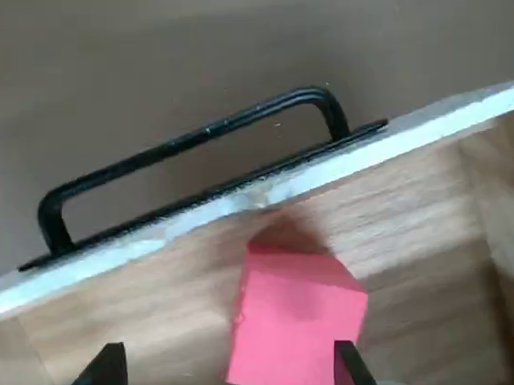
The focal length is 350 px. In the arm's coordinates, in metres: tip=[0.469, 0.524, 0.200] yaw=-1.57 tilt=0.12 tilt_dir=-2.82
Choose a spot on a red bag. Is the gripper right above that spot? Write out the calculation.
Red bag: at (292, 315)
Spot straight below the gripper: (234, 323)
Error right in the picture ≈ 0.028 m
Error up in the picture ≈ 0.004 m
Picture right, in the arm's axes = (cos(yaw), sin(yaw)) = (cos(-1.57), sin(-1.57)) = (0.001, -1.000)
Picture up, in the arm's axes = (-sin(yaw), cos(yaw)) = (1.000, 0.001)
Move = error right · picture right + error up · picture up = 0.028 · (0.001, -1.000) + 0.004 · (1.000, 0.001) = (0.004, -0.028) m
New position = tip + move = (0.469, 0.524) + (0.004, -0.028) = (0.473, 0.496) m
Distance to move = √(0.004² + (-0.028)²) = 0.028 m
Lined up (within 0.02 m)? 0.028 ≥ 0.02, so no
